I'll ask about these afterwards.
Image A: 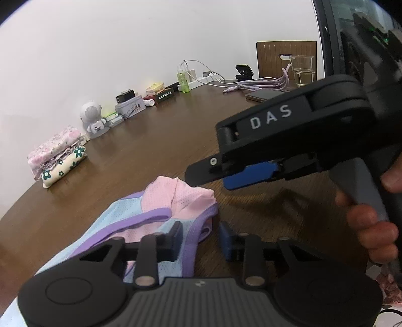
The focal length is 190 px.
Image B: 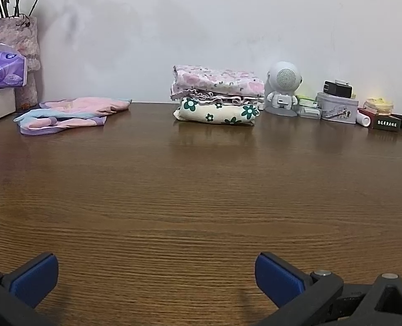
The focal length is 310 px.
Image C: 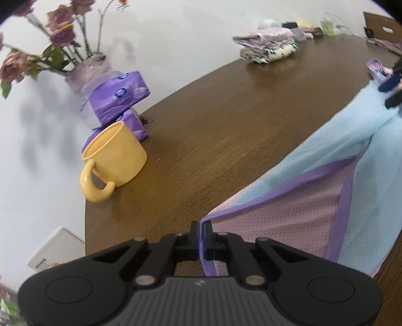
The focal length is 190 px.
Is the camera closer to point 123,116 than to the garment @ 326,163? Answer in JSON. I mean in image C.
{"value": false}

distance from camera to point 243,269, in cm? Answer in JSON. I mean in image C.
{"value_cm": 6.3}

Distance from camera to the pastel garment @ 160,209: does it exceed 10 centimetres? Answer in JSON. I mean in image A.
{"value": true}

